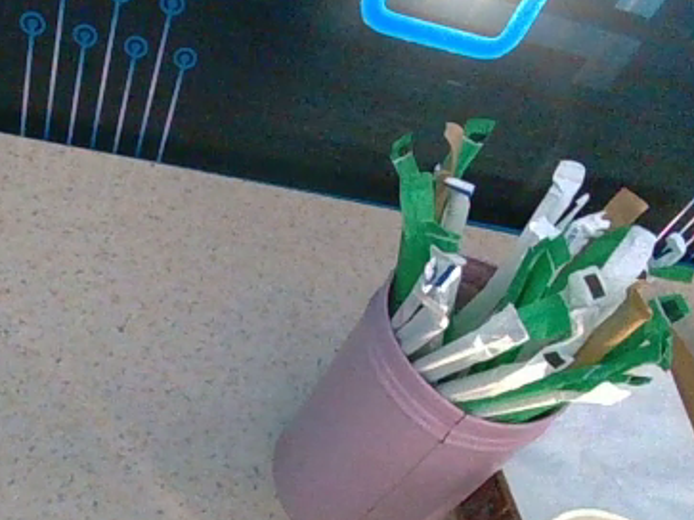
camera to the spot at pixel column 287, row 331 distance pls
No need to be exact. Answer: Around 53cm
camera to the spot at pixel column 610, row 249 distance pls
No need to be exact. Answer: Around 35cm
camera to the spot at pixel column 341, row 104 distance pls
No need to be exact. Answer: Around 61cm
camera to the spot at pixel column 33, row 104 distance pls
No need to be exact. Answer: Around 56cm
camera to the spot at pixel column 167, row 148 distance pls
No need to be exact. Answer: Around 61cm
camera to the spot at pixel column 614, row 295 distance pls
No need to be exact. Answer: Around 33cm
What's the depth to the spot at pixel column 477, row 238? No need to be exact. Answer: Around 70cm
